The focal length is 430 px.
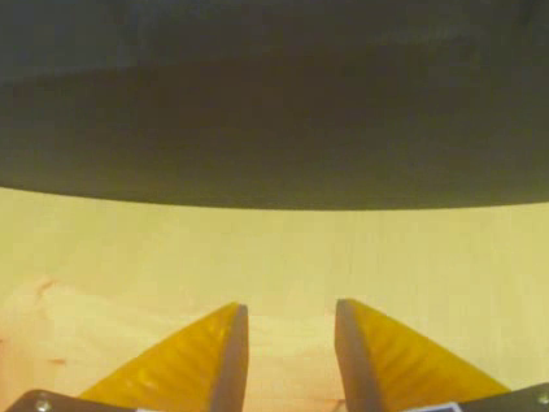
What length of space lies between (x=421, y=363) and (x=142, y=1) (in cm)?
37.8

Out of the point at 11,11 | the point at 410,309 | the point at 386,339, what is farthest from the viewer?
the point at 11,11

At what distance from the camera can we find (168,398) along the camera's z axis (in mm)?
94

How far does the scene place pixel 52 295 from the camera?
1.223 feet

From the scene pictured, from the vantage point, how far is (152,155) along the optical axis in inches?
17.46

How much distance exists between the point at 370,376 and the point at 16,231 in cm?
50.8

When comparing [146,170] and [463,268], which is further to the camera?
[146,170]

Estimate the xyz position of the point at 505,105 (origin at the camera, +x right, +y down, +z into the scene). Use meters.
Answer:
(0.209, -0.093, 0.323)

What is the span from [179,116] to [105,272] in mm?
198

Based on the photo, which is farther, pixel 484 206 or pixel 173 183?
pixel 173 183

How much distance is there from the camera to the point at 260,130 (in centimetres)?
39.4

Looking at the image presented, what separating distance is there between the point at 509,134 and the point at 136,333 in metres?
0.389

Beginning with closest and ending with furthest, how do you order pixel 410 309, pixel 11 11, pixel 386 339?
1. pixel 386 339
2. pixel 410 309
3. pixel 11 11

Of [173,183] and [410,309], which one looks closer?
[410,309]

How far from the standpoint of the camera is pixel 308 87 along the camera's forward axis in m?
0.352

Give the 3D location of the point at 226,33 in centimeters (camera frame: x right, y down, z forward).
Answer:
(-4.3, -16.9, 33.1)

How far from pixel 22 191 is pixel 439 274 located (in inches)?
21.98

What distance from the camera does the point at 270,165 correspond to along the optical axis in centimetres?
42.0

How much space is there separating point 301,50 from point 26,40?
0.318 metres

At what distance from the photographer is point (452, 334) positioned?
29.1 centimetres

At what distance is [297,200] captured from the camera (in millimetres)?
446

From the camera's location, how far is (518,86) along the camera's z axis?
0.308 meters

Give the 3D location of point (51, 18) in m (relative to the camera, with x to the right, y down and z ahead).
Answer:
(-0.243, -0.212, 0.354)
